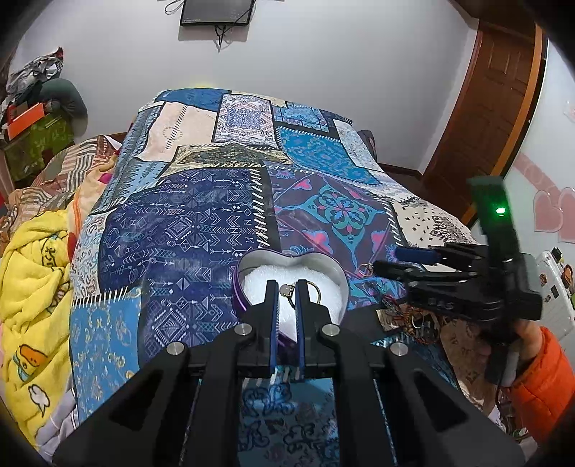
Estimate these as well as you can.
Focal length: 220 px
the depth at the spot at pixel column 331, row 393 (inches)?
5.4 inches
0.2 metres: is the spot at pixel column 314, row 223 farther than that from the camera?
yes
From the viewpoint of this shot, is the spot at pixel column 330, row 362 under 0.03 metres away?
no
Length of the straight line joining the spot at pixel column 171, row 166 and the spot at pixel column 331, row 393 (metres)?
0.399 metres
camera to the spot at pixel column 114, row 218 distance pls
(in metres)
0.211 metres
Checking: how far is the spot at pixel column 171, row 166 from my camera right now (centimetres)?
33.9 centimetres
